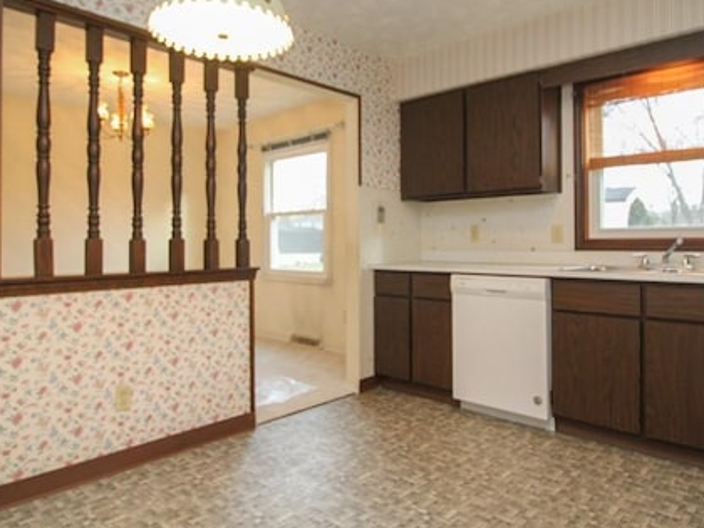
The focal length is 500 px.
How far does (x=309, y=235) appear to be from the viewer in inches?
206

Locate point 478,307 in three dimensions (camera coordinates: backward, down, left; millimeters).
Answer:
(-3132, 268, -785)

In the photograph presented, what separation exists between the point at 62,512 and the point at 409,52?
347 centimetres

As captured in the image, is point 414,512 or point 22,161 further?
point 22,161

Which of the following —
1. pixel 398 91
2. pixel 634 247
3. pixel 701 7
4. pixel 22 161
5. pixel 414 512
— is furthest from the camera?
pixel 22 161

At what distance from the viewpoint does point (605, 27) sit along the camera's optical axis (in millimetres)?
2864

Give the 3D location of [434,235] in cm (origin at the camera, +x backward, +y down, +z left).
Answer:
(-413, -24, -68)

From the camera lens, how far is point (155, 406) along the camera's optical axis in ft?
8.45

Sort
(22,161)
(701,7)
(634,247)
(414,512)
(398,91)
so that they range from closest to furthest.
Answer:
(414,512)
(701,7)
(634,247)
(398,91)
(22,161)

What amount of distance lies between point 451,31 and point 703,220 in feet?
6.28

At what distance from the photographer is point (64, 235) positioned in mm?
5201

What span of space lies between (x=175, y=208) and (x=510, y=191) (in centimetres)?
215

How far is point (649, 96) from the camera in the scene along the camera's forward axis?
119 inches

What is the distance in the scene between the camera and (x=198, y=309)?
108 inches

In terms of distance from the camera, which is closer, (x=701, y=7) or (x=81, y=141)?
(x=701, y=7)

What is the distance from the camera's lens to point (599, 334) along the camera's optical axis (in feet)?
8.81

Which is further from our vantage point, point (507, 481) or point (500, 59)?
point (500, 59)

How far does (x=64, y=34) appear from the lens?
3.29m

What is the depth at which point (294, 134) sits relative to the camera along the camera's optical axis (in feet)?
16.8

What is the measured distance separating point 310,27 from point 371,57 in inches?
26.3

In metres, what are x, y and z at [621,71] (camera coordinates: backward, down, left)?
(-2.91, -1.12, -1.57)

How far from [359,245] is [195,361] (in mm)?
1489

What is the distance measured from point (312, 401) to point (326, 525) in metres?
1.51
